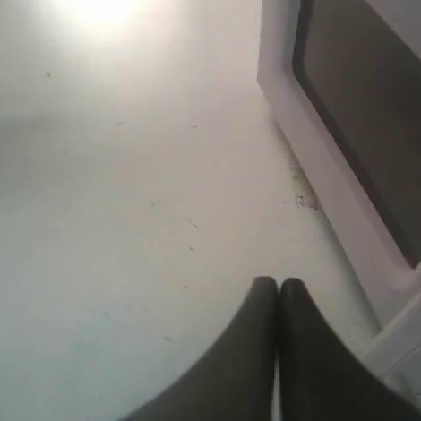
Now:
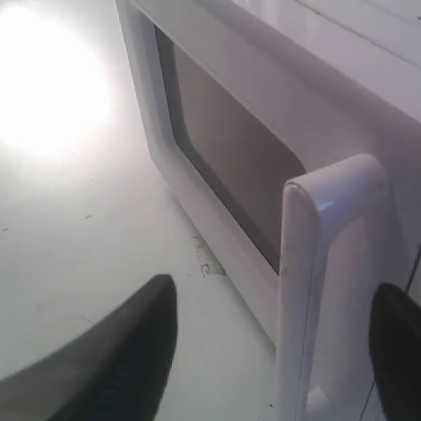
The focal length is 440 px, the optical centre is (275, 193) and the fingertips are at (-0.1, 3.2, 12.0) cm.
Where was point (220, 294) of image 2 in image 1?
[312, 227]
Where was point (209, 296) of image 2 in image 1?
[301, 226]
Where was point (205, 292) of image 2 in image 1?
[298, 222]
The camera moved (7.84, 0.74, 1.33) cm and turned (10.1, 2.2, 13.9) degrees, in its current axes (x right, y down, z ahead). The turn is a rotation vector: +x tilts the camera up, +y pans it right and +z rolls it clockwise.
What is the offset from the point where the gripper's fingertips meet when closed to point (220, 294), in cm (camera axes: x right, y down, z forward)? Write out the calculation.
Match in image 1: (312, 227)
Lens distortion: small
With the camera's turn undone = (312, 227) rotated by (-10.1, -2.2, -13.9) degrees = (313, 298)
Shift in x = 313 - 220 = 93 px
Pixels from centre = 313 - 275 = 38 px
Depth = (focal length · move right - pixels from centre · move ahead) / shift = (440 · 7.84 - 38 · 1.33) / 93 = (3449.6 - 50.54) / 93 = 3399.06 / 93 = 36.5 cm
Right of the camera = (x - centre x) · depth / focal length = (220 - 275) · 36.5 / 440 = -4.6 cm
Down from the camera = (y - centre y) · depth / focal length = (294 - 193) · 36.5 / 440 = 8.4 cm
From the fingertips = (right, down, depth) - fingertips = (-4.6, 8.4, 36.5) - (-0.1, 3.2, 12.0) = (-4.5, 5.2, 24.5) cm
Between the fingers? no
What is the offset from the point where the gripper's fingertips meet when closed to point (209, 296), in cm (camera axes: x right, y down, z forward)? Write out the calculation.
Match in image 1: (301, 226)
Lens distortion: small
With the camera's turn undone = (301, 226) rotated by (-10.1, -2.2, -13.9) degrees = (302, 300)
Shift in x = 302 - 209 = 93 px
Pixels from centre = 302 - 275 = 27 px
Depth = (focal length · move right - pixels from centre · move ahead) / shift = (440 · 7.84 - 27 · 1.33) / 93 = (3449.6 - 35.91) / 93 = 3413.69 / 93 = 36.7 cm
Right of the camera = (x - centre x) · depth / focal length = (209 - 275) · 36.7 / 440 = -5.5 cm
Down from the camera = (y - centre y) · depth / focal length = (296 - 193) · 36.7 / 440 = 8.6 cm
From the fingertips = (right, down, depth) - fingertips = (-5.5, 8.6, 36.7) - (-0.1, 3.2, 12.0) = (-5.4, 5.4, 24.7) cm
Between the fingers? no
